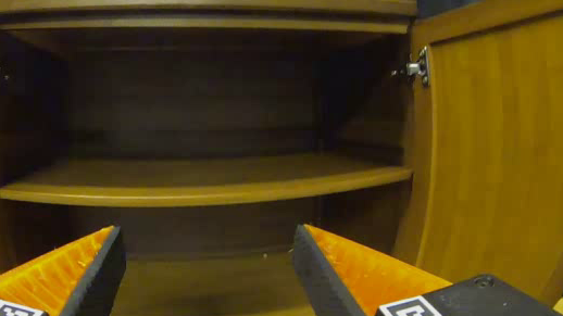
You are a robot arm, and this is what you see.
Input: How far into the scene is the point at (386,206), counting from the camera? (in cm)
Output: About 52 centimeters
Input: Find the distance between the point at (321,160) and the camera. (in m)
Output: About 0.57 meters
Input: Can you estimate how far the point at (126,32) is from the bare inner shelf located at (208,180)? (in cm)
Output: About 23 centimeters
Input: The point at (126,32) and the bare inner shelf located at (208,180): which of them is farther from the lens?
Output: The bare inner shelf located at (208,180)
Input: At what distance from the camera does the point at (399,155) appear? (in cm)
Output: About 47 centimeters
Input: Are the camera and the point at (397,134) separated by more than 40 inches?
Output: Nope
